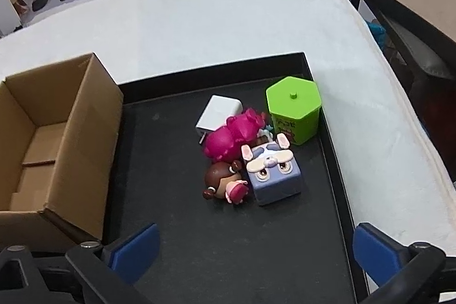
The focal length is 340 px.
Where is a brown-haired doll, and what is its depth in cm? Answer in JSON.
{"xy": [223, 183], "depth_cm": 30.3}
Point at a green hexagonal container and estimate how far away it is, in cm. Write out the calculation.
Location: (294, 108)
Edge pixels: (287, 77), (304, 142)
Size in the image = sqrt((304 - 287)**2 + (142 - 77)**2) = 67 px
Real size ~ 6.8 cm
Depth = focal length * real size / size in the image = 340 * 6.8 / 67 = 34.5 cm
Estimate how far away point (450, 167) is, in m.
0.629
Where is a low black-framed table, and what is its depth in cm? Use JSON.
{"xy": [453, 3], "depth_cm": 51.7}
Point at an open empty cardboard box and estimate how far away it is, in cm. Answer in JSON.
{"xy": [38, 154], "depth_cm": 36.8}
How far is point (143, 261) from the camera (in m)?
0.115
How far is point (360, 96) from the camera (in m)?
0.367
